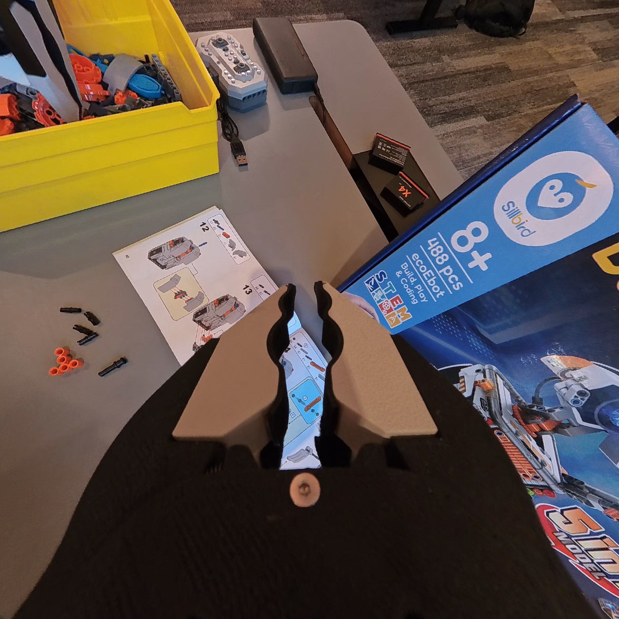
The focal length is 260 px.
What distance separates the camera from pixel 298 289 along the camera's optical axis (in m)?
0.311

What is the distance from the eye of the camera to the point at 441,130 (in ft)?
4.888

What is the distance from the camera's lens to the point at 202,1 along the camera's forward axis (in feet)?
4.635

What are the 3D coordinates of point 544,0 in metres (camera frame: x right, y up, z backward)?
(1.925, 2.539, -2.131)

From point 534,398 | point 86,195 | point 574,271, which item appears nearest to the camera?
point 574,271

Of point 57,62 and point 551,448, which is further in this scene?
point 57,62

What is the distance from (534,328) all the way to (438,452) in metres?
0.143

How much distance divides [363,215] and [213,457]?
0.353 meters

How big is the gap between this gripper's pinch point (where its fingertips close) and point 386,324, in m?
0.107

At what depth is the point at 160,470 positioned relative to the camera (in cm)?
5.7

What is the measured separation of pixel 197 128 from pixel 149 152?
0.054 m

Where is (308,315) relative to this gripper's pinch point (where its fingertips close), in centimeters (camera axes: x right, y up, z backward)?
(0.0, -2.1, -15.2)

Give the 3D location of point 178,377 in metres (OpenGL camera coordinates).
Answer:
(-0.040, -0.021, -0.079)

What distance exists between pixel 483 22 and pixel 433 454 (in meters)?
2.890

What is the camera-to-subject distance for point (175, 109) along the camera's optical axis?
0.231 meters

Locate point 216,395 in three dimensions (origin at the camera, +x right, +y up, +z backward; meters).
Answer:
(-0.026, -0.024, -0.074)

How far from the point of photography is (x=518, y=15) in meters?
1.787

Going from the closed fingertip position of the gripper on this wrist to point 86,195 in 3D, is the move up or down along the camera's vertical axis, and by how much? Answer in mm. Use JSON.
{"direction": "up", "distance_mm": 106}

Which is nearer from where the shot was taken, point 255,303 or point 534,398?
point 534,398

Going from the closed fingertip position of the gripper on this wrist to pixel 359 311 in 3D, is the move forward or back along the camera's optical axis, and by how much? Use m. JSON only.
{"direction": "back", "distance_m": 0.043}

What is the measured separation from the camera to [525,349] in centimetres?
16.2

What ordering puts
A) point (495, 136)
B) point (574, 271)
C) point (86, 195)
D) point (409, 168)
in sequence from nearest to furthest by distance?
point (574, 271) → point (86, 195) → point (409, 168) → point (495, 136)

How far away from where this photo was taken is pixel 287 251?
0.322m

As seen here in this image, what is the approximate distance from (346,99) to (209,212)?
29.6 centimetres

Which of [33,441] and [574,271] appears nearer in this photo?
[574,271]

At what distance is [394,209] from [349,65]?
276 millimetres

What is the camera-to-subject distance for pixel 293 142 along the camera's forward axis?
369 mm
